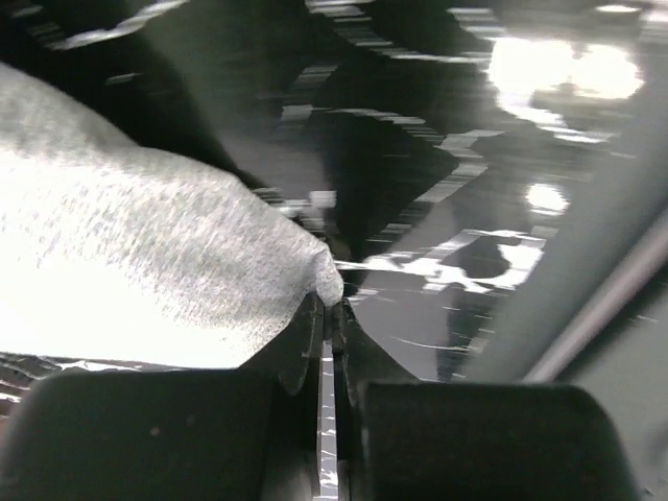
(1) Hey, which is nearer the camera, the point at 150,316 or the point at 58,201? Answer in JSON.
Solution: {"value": "point at 58,201"}
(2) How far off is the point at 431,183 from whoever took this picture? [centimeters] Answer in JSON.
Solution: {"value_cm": 11.0}
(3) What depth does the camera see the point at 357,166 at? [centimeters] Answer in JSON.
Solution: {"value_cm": 11.0}
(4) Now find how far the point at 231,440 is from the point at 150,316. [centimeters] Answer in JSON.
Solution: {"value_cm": 10.8}
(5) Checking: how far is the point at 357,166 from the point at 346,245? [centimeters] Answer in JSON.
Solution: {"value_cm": 3.0}
